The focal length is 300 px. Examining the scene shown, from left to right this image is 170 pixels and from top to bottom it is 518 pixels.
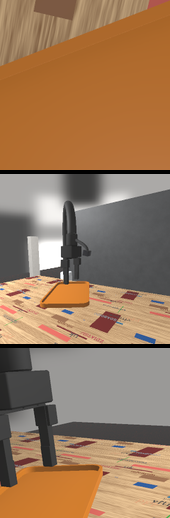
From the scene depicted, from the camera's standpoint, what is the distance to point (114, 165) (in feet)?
0.564

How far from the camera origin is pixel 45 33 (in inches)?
6.60

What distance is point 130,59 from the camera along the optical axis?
0.544 ft

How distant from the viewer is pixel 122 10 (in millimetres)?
166

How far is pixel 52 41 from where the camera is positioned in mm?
168

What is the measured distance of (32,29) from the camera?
0.168 metres

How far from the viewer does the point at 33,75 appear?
0.167 metres
